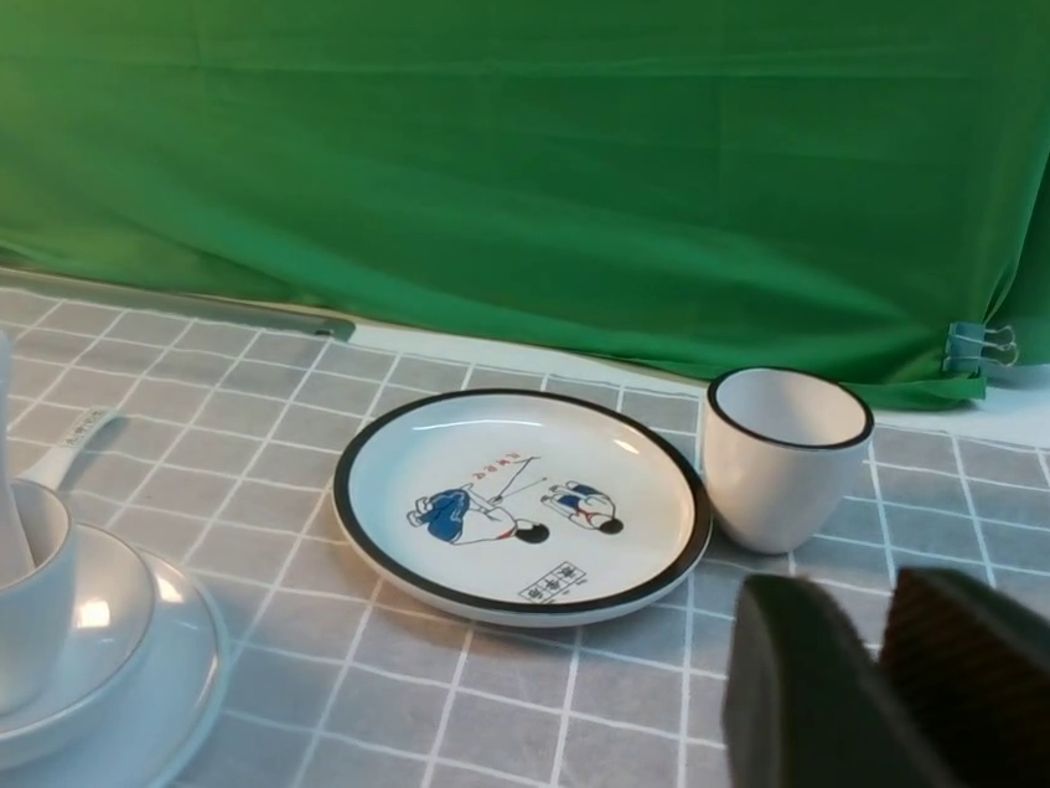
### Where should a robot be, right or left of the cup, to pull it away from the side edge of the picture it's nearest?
left

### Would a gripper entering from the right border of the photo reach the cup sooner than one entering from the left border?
yes

